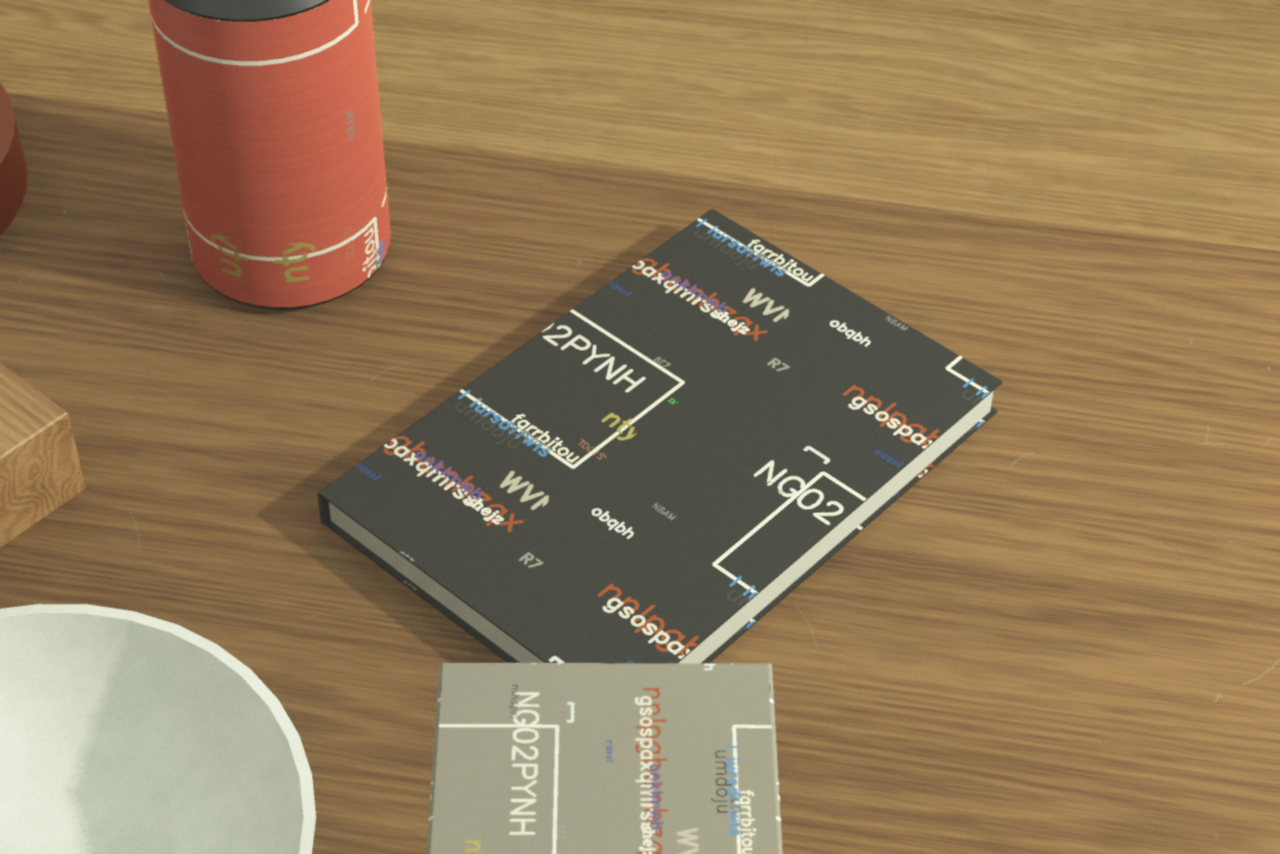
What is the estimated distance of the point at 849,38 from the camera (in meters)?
2.297

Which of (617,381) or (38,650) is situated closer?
(38,650)

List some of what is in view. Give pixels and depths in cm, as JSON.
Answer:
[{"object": "book", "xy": [661, 457], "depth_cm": 70.3}]

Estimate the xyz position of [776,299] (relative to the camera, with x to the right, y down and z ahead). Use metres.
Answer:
(0.044, -0.041, 0.752)

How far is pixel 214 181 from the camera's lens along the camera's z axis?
0.728 metres

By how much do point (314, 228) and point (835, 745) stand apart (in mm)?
235

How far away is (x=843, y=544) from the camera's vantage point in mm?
697

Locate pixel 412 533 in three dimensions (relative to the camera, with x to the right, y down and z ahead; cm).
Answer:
(-6.6, 3.1, 68.1)

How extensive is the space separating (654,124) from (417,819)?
63.79 inches

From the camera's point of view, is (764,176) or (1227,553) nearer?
(1227,553)

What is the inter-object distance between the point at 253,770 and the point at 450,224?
0.248 meters

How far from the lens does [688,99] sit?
2.227 meters

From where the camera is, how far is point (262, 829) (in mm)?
600

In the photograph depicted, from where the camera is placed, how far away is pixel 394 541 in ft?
2.228

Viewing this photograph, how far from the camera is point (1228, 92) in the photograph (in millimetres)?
2244

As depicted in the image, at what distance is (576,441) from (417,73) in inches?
62.68

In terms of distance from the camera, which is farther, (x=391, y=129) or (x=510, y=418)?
(x=391, y=129)

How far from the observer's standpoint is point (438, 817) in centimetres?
43.5
